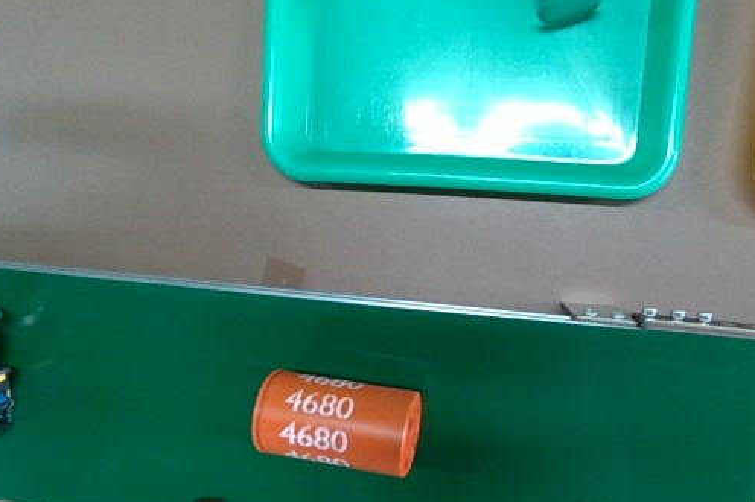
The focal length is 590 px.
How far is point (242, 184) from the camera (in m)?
0.40
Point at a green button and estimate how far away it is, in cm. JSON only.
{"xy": [574, 0], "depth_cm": 33.4}
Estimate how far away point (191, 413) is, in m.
0.34
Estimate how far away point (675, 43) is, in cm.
33.5
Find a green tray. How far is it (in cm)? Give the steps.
Location: (416, 72)
Edges: (265, 67), (687, 67)
Size in the image = 687 - 265 = 422 px
Real size: about 25.1 cm
Depth = focal length * real size / size in the image = 590 * 25.1 / 422 = 35.1 cm
